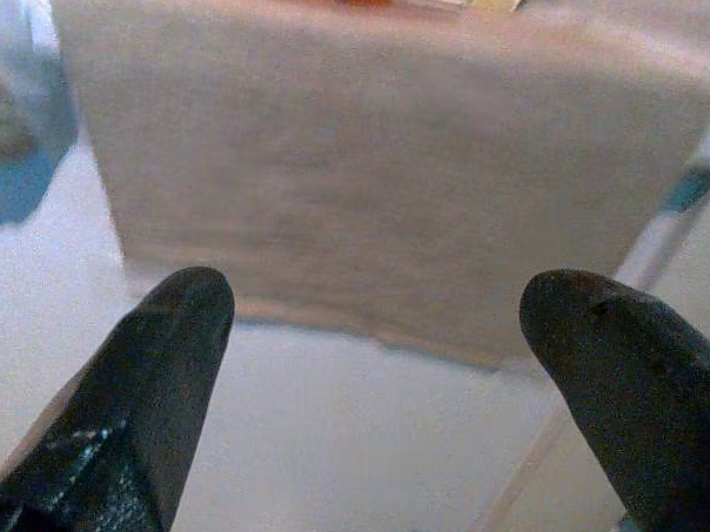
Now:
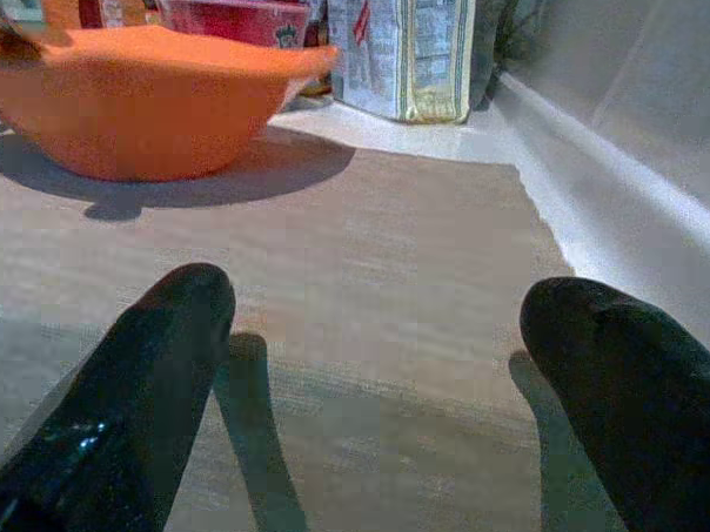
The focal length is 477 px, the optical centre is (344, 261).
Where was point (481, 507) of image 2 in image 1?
[600, 166]
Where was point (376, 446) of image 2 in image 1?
[556, 131]
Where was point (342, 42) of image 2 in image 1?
out of view
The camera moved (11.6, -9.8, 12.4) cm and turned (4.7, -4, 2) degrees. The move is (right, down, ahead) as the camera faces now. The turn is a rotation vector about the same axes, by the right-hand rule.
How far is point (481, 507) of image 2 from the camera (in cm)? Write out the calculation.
In image 1: (600, 166)
Lens distortion: small
With the camera's turn undone = (600, 166) rotated by (-4.7, 4, -2) degrees = (638, 193)
Shift in y = 193 - 507 = -314 px
Pixels from centre = 193 - 261 = -68 px
Depth = (focal length * move down - pixels from centre * move ahead) / shift = (477 * (-9.8) - (-68) * 12.4) / (-314) = (-4674.6 - (-843.2)) / (-314) = -3831.4 / (-314) = 12.2 cm
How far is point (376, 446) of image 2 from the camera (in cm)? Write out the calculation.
In image 1: (556, 131)
Lens distortion: small
With the camera's turn undone = (556, 131) rotated by (-4.7, 4, -2) degrees = (588, 161)
Shift in y = 161 - 446 = -285 px
Pixels from centre = 161 - 261 = -100 px
Depth = (focal length * move down - pixels from centre * move ahead) / shift = (477 * (-9.8) - (-100) * 12.4) / (-285) = (-4674.6 - (-1240)) / (-285) = -3434.6 / (-285) = 12.1 cm
